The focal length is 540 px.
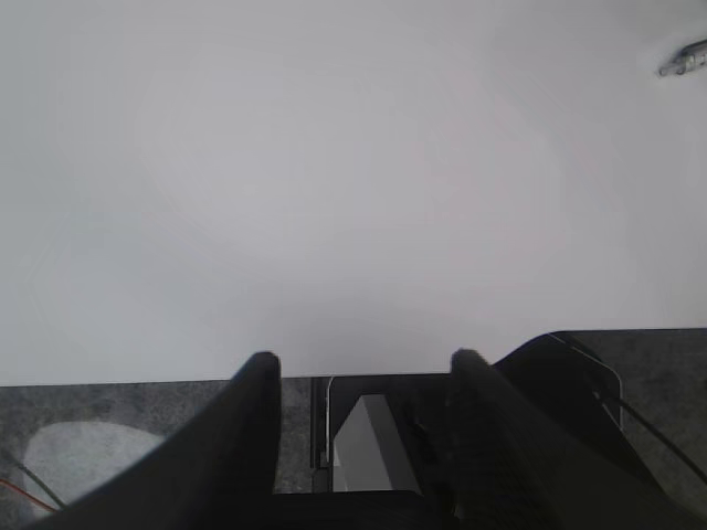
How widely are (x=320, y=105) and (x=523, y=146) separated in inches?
4.86

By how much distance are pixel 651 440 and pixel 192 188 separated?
1339mm

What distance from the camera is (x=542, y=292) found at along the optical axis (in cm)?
33.0

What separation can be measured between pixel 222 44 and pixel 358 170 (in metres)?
0.105

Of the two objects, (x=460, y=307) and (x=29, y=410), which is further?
(x=29, y=410)

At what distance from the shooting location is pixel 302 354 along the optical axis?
0.317 meters

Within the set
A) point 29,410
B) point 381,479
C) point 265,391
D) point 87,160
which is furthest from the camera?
point 29,410

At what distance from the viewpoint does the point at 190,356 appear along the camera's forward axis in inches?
12.29

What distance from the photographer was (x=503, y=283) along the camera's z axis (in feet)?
1.075

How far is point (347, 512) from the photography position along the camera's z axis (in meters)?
0.331

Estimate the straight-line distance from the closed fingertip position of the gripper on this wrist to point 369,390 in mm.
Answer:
895

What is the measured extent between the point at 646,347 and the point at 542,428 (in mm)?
1343

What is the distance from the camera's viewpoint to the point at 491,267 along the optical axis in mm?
327

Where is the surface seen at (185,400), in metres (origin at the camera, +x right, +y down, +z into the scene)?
(-0.336, 0.303, 1.082)

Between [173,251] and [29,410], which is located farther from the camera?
[29,410]

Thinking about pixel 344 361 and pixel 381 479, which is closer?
pixel 344 361

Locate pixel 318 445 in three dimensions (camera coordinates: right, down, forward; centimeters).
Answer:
(-6.8, 37.6, 103.5)

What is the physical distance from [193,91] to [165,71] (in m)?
0.019

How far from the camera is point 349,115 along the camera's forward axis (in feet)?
1.046

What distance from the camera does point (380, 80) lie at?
1.051 ft

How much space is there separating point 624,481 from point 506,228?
26.6 centimetres

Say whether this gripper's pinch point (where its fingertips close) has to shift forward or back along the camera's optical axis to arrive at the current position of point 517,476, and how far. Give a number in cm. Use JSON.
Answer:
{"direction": "back", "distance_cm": 4.3}

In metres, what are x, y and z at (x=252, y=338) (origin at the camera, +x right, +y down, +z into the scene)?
(-0.059, 0.053, 0.315)

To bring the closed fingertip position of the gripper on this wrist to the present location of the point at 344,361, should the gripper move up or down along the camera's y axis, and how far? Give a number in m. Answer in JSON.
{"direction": "down", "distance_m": 0.032}

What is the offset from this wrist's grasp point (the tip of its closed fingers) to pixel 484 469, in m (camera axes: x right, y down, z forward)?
(0.020, 0.003, -0.026)

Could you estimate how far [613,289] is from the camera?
0.334 metres

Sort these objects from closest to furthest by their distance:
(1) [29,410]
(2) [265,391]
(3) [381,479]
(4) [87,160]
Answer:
(2) [265,391] < (4) [87,160] < (3) [381,479] < (1) [29,410]
